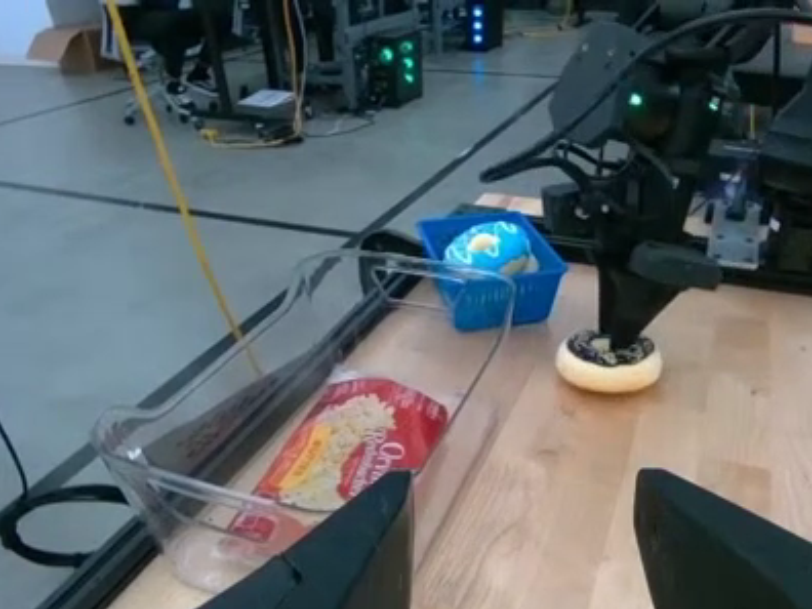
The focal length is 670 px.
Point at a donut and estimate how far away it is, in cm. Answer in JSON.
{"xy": [612, 372], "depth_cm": 51.3}
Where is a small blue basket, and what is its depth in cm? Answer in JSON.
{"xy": [476, 298], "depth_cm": 58.5}
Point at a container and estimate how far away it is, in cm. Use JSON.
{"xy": [357, 320], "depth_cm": 59.7}
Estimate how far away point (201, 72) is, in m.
4.513
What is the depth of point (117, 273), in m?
2.621
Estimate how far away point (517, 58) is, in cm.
589.3
